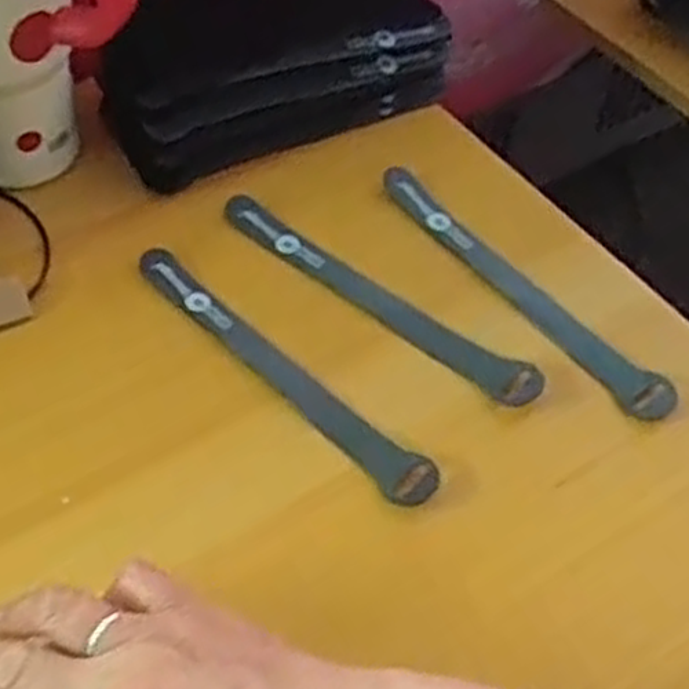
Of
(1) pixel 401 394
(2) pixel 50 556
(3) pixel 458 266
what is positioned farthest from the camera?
(3) pixel 458 266

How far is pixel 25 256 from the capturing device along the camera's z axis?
0.531 m

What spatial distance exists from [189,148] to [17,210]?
105 millimetres

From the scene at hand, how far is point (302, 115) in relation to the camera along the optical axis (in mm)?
585

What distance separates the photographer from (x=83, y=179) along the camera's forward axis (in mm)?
577

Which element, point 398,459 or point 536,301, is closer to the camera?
point 398,459

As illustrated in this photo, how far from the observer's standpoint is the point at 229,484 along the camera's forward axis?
460mm

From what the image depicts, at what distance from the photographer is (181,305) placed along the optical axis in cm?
52.3

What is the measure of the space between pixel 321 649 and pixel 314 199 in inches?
9.72

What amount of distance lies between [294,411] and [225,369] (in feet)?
0.133

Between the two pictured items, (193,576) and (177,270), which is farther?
(177,270)

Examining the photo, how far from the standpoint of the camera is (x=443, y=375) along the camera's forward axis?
1.680 feet

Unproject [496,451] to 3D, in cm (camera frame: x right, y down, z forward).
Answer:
(7.1, 5.0, 49.0)

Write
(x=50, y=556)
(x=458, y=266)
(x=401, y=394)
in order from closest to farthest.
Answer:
1. (x=50, y=556)
2. (x=401, y=394)
3. (x=458, y=266)

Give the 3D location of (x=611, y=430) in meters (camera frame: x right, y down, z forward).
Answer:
(0.127, 0.040, 0.506)

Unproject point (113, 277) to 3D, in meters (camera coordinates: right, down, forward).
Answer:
(-0.123, -0.035, 0.527)

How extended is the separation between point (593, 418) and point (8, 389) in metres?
0.284

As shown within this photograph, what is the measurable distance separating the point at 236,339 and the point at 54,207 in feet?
0.466

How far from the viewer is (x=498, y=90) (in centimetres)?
105.3

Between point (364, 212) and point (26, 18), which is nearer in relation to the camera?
point (26, 18)

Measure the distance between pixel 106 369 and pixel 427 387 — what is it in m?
0.159

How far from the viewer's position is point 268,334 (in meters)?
0.518

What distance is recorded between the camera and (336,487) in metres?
0.471
